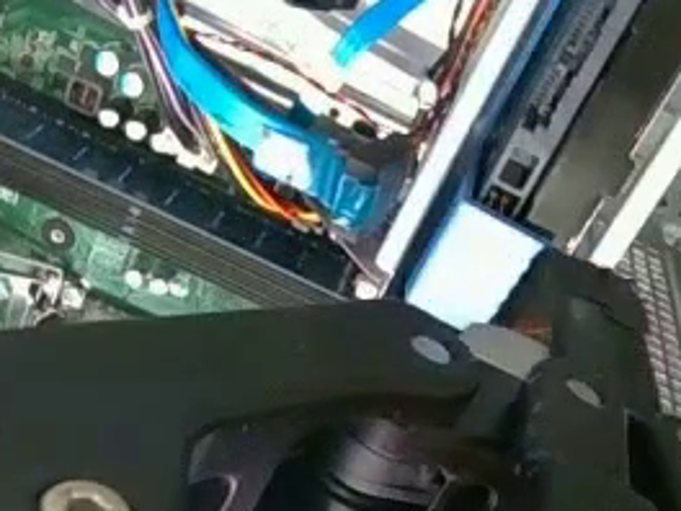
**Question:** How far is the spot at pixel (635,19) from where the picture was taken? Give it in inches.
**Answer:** 7.3 inches

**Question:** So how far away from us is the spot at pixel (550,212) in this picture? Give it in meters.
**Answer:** 0.206 meters

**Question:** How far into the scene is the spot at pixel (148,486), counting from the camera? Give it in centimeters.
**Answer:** 7.8 centimeters

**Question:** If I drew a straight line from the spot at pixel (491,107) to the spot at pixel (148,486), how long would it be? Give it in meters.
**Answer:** 0.145 meters

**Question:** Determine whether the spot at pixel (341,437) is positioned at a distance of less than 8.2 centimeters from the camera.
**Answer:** No

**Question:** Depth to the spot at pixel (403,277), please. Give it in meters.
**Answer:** 0.225 meters

